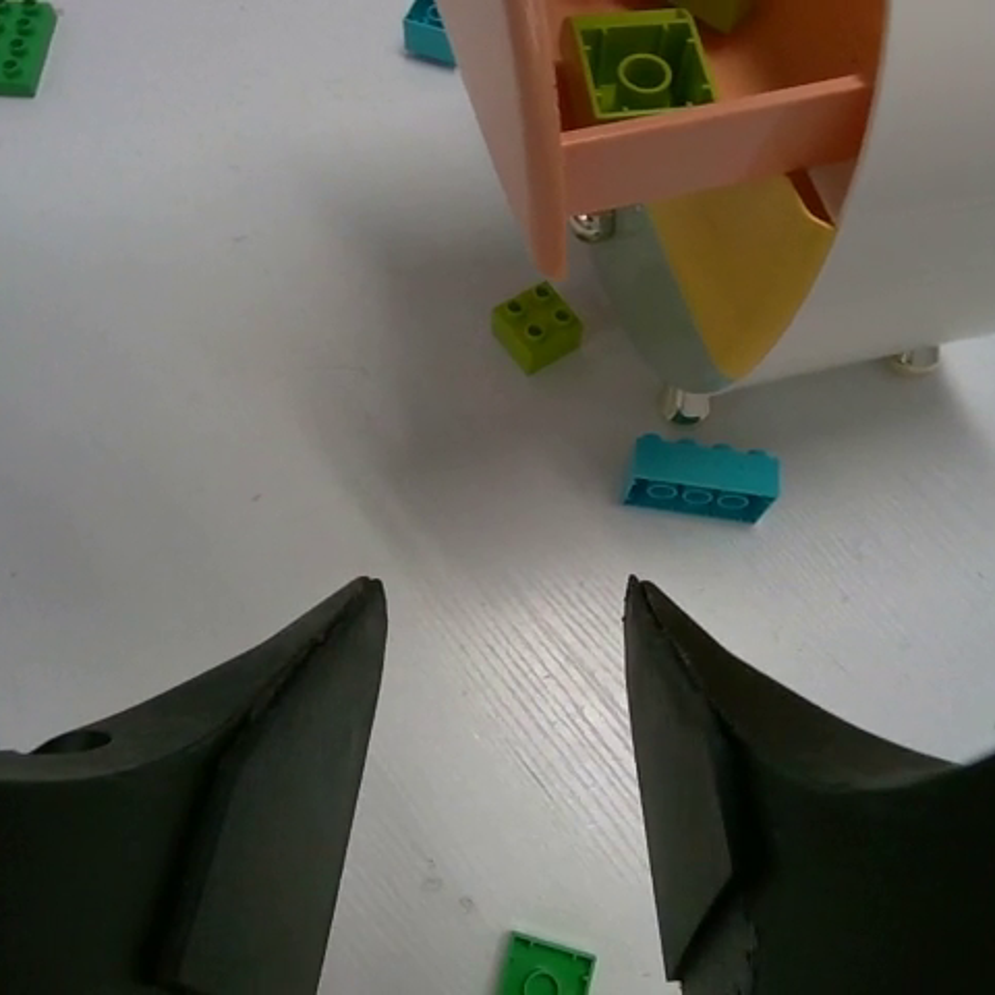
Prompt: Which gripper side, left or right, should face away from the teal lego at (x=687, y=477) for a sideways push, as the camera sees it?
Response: Left

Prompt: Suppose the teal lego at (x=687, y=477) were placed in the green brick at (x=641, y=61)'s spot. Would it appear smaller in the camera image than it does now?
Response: No

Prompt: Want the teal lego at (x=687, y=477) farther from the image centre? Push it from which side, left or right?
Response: Left

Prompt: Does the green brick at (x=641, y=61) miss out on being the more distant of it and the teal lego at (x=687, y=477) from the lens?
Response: Yes

